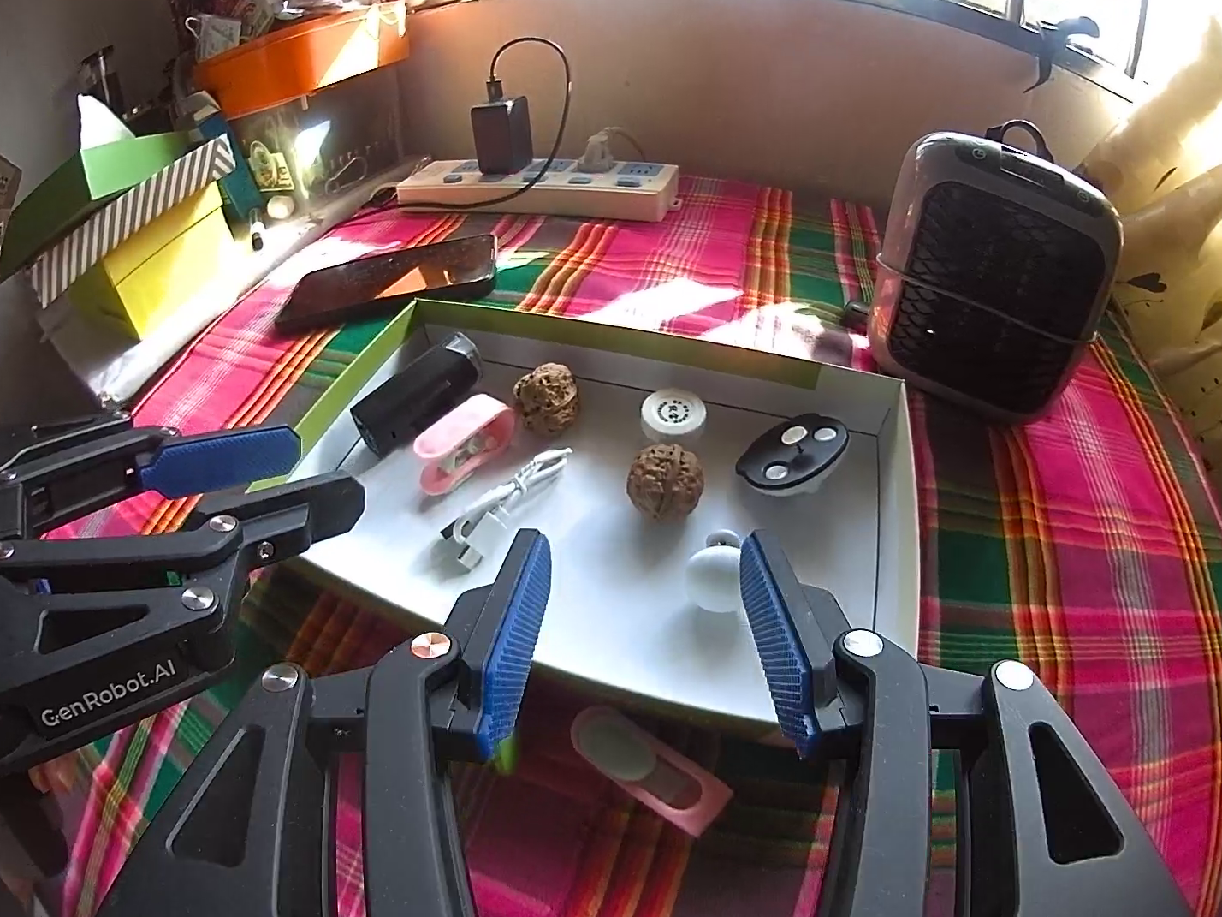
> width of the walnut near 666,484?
Approximately 3 centimeters
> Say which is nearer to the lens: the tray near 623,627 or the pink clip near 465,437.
The tray
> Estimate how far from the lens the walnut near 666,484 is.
Approximately 19 centimeters
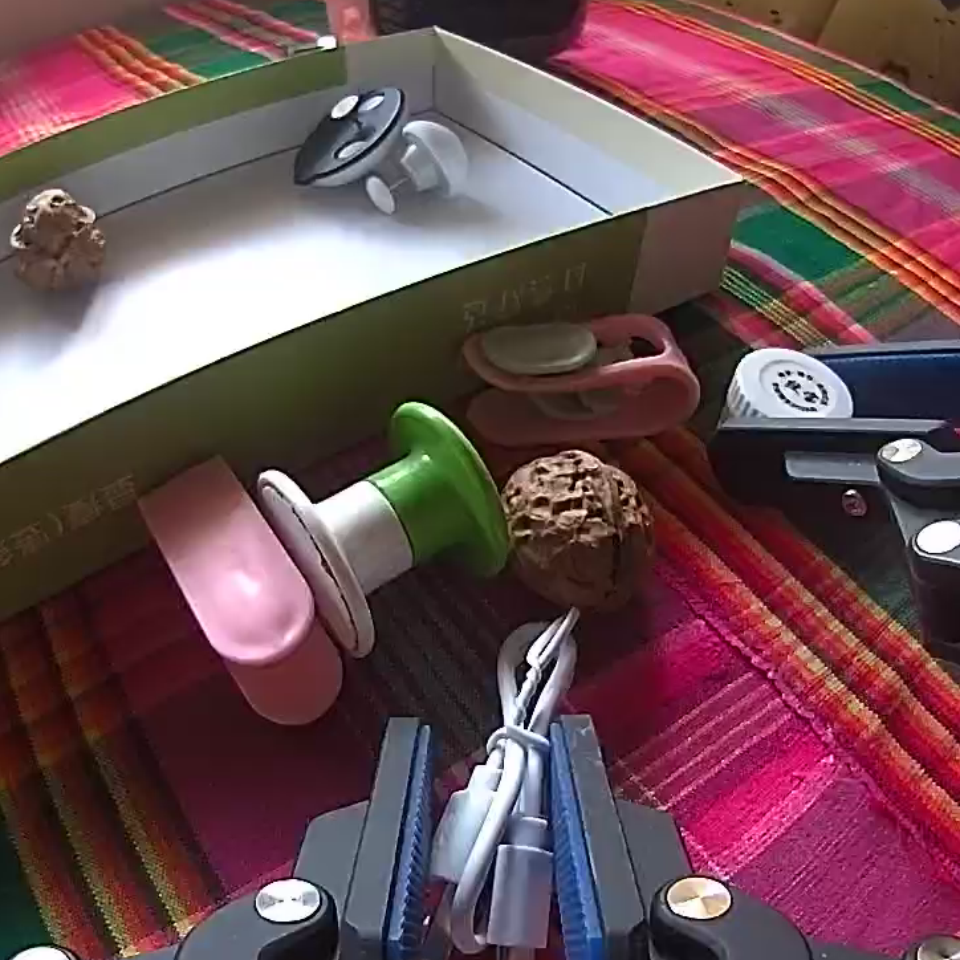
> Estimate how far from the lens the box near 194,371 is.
Approximately 13 centimeters
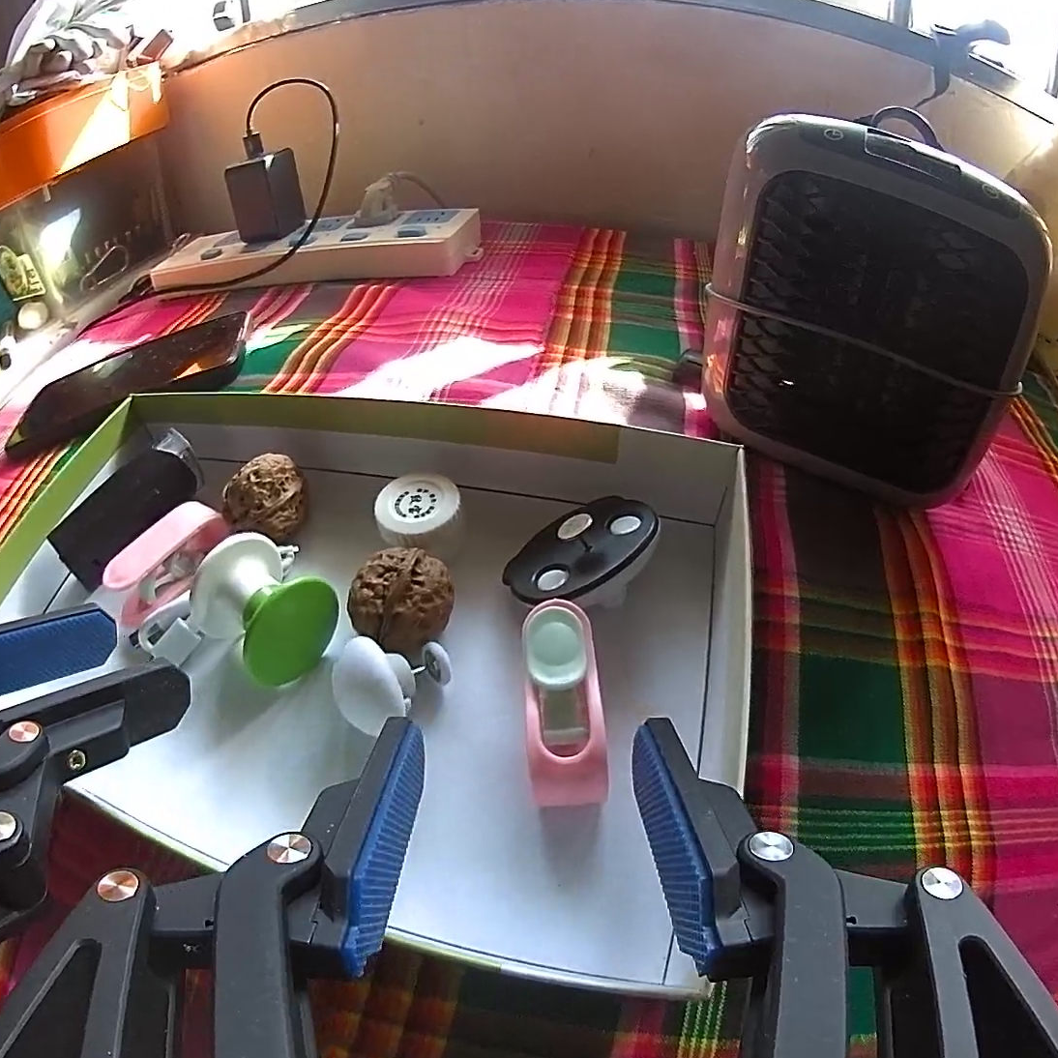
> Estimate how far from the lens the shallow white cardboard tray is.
Approximately 12 centimeters
